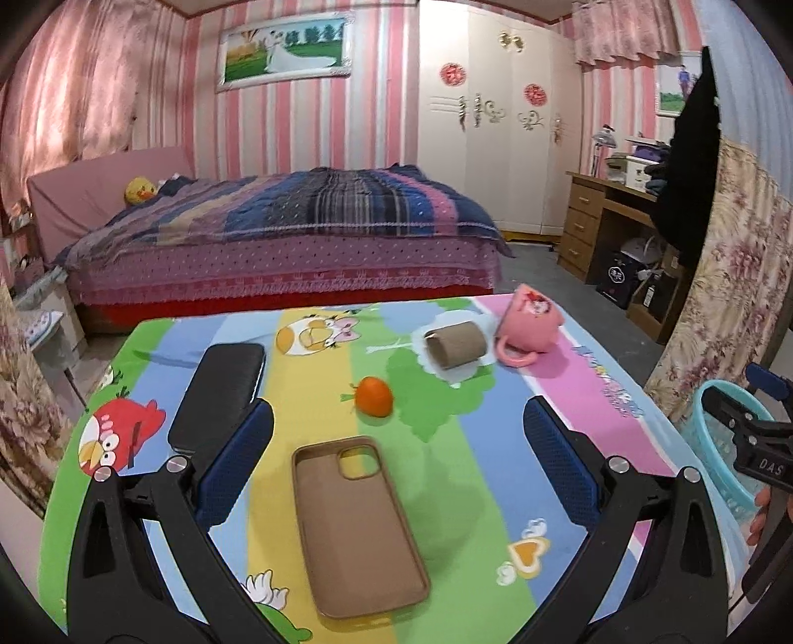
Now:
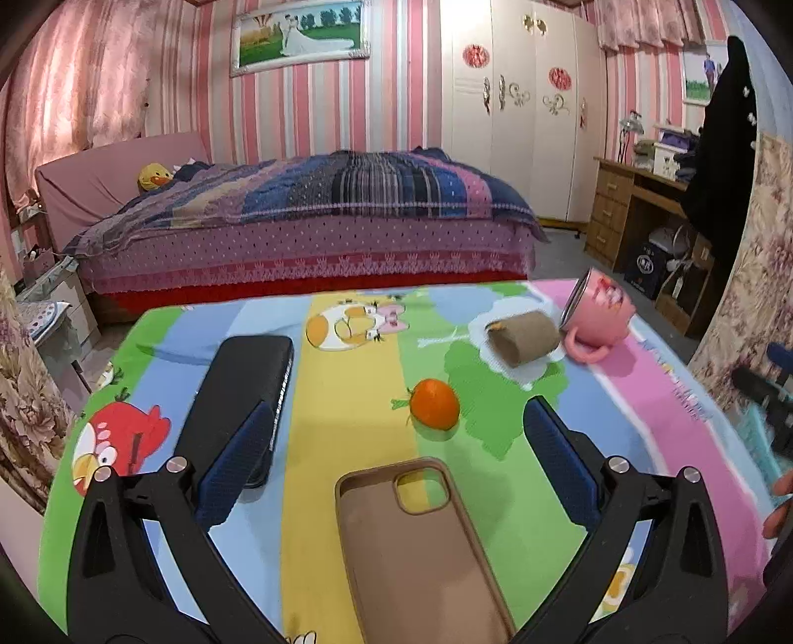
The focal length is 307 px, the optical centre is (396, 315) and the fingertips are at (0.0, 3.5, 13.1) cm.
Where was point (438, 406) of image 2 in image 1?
[376, 398]
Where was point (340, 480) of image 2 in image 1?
[296, 451]
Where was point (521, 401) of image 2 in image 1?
[450, 397]
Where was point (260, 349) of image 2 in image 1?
[239, 355]
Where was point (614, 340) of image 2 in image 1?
[544, 346]
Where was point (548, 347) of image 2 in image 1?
[476, 352]
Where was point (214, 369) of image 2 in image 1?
[200, 371]
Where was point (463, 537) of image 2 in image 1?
[388, 498]
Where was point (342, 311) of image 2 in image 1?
[306, 323]
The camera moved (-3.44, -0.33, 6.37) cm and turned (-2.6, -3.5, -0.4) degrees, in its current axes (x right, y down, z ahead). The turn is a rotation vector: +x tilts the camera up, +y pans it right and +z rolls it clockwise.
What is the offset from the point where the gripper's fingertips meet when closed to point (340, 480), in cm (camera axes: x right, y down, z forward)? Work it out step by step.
Same point in image 1: (296, 451)
Lens distortion: significant, but it mostly cancels in the depth
Without the rotation = (296, 451) rotated by (2.6, 3.5, 0.4) degrees = (317, 432)
Parallax in y = 432 - 480 = -48 px
Pixels from centre = 432 - 315 = 117 px
Depth = (focal length · move down - pixels from centre · move ahead) / parallax = (307 · (-0.33) - 117 · 6.37) / (-48) = (-101.31 - 745.29) / (-48) = -846.6 / (-48) = 17.6 cm
Right of the camera ≈ -3.6 cm
Down from the camera ≈ 10.7 cm
Offset = (right, down, depth) - fingertips = (-3.6, 10.7, 17.6) - (0.0, 3.5, 13.1) = (-3.6, 7.2, 4.5) cm
Between the fingers? no
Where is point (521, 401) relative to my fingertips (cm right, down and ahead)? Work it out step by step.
Same point in image 1: (450, 397)
Lens distortion: too large to triangulate
Depth by eye ≈ 23.8 cm
Right of the camera ≈ 10.6 cm
Down from the camera ≈ 7.3 cm
Offset = (right, down, depth) - fingertips = (10.6, 7.3, 23.8) - (0.0, 3.5, 13.1) = (10.6, 3.8, 10.7) cm
Between the fingers? no
